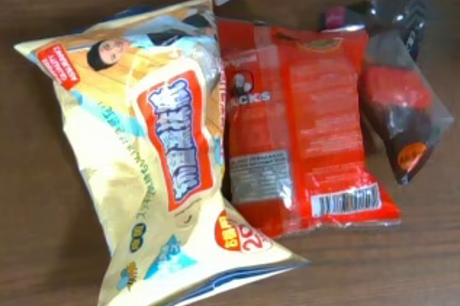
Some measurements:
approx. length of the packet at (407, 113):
94 millimeters.
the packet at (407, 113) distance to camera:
329 millimeters.
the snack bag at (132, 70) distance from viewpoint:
284 millimeters.
